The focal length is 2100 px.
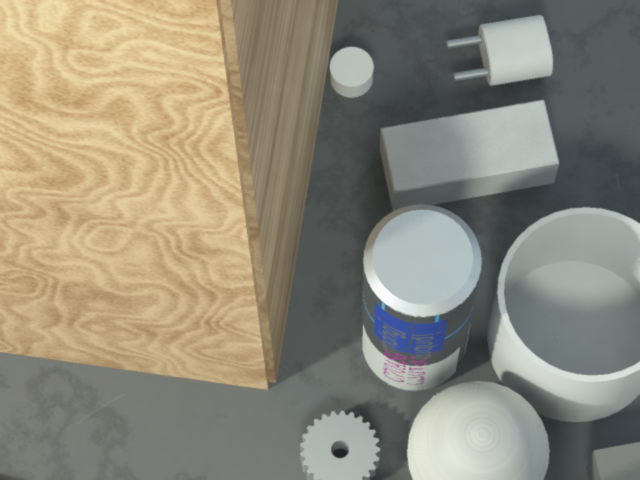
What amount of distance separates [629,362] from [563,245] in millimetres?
68

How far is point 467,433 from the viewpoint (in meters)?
0.980

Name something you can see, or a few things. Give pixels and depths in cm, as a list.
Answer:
- cap (351, 72): 109.9 cm
- box (469, 155): 106.7 cm

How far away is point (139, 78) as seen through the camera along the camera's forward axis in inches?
27.68

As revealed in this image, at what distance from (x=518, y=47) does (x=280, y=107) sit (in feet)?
0.847

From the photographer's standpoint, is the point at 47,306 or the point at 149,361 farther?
the point at 149,361

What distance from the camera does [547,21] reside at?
1.124 m

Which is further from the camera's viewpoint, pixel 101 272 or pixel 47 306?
pixel 47 306

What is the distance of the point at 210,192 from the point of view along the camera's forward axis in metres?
0.797

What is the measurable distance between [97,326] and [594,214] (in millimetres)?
244

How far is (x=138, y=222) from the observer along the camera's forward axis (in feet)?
2.766

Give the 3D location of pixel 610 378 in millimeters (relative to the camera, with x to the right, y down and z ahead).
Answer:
(136, 65, 980)

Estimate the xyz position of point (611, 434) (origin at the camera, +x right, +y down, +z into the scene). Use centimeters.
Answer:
(14.6, 9.7, 104.8)

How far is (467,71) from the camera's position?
109.9 cm

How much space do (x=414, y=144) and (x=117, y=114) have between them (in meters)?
0.354

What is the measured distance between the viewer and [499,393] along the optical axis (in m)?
0.996

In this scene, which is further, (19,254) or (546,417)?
(546,417)

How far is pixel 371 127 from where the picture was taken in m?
1.105
